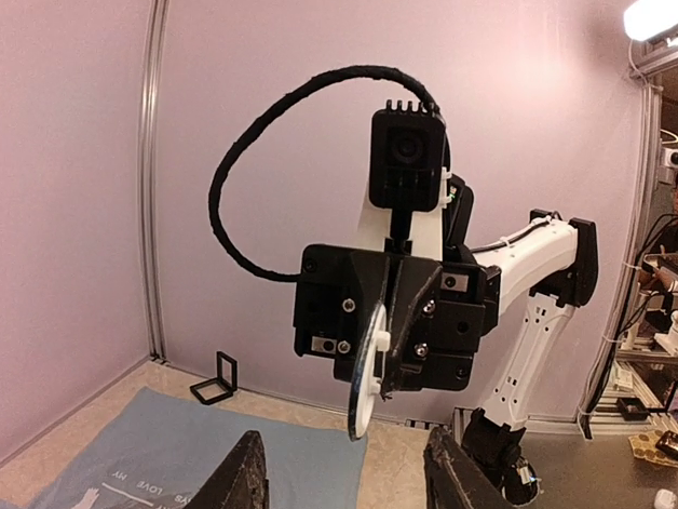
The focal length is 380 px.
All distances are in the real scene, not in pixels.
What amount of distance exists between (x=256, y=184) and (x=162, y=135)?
0.267m

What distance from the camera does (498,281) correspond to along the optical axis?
30.5cm

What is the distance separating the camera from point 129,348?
0.798m

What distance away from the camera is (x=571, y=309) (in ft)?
1.428

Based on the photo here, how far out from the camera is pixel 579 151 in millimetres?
574

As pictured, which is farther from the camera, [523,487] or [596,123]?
[596,123]

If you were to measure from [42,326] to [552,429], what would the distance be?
1.022 metres

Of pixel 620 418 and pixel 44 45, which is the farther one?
pixel 620 418

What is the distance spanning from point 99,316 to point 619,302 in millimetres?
1056

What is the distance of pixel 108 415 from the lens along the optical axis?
606mm

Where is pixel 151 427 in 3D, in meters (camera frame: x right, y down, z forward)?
(-0.349, 0.321, 0.602)

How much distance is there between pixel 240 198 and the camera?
2.471 feet

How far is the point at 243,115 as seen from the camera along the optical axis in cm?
71.1

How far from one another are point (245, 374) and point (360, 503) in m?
0.447

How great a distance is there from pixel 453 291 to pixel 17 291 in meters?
0.680

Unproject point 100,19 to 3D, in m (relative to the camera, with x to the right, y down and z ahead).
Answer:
(-0.470, -0.463, 0.550)

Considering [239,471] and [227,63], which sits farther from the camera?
[227,63]

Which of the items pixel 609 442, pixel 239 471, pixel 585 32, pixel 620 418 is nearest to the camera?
pixel 239 471

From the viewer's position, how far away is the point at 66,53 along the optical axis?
500 mm

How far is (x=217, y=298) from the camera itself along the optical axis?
2.695 feet

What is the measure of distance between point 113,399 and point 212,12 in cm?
84.1

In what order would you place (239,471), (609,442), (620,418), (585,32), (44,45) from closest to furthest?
1. (239,471)
2. (44,45)
3. (585,32)
4. (609,442)
5. (620,418)

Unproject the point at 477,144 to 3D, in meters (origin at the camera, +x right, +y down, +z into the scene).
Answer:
(0.242, -0.193, 0.620)
